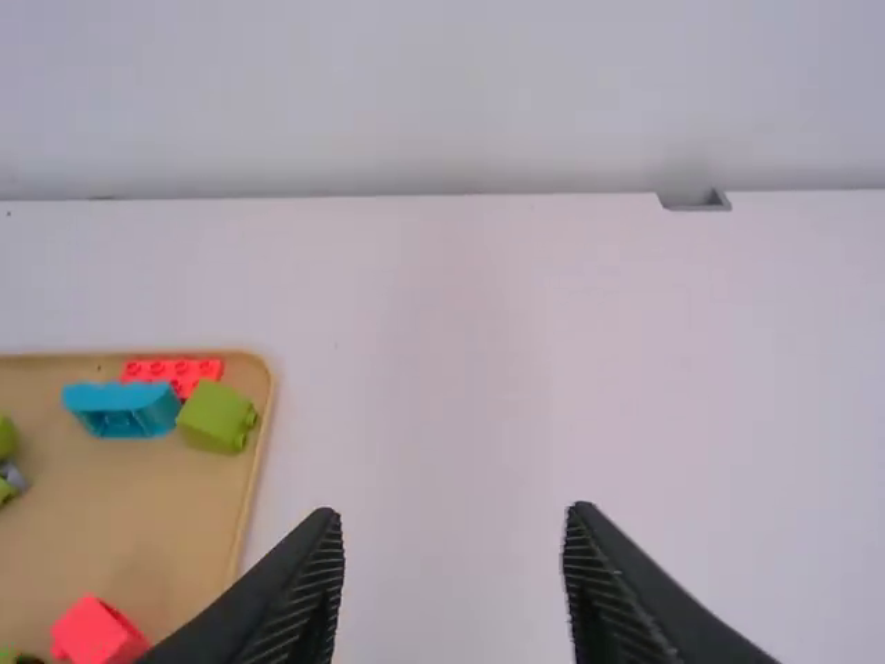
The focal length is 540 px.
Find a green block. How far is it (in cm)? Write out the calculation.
Location: (216, 417)
Opposite edges: (186, 401), (248, 434)
Apparent span = √((248 − 186)² + (434 − 401)²) = 70 px
True span ≈ 4.1 cm
Distance = focal length × true span ÷ apparent span = 540 × 4.1 ÷ 70 = 31.6 cm
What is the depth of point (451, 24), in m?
0.430
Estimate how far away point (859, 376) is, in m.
0.374
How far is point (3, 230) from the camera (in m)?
0.477
